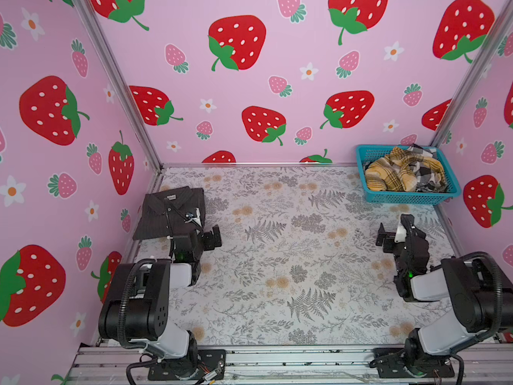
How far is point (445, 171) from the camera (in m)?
1.081
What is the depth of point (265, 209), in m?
1.085
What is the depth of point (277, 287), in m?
0.891
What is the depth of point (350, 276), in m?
0.913
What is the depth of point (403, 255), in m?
0.757
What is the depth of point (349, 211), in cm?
108.3
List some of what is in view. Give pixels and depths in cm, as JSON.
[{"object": "aluminium base rail", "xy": [494, 373], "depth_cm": 73.8}, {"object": "teal plastic basket", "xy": [375, 197], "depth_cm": 105.5}, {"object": "grey white plaid shirt", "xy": [427, 180], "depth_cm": 101.5}, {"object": "yellow plaid shirt", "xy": [392, 172], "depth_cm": 105.6}]
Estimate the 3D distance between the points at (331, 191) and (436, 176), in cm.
38.4
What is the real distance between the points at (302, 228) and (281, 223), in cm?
8.0
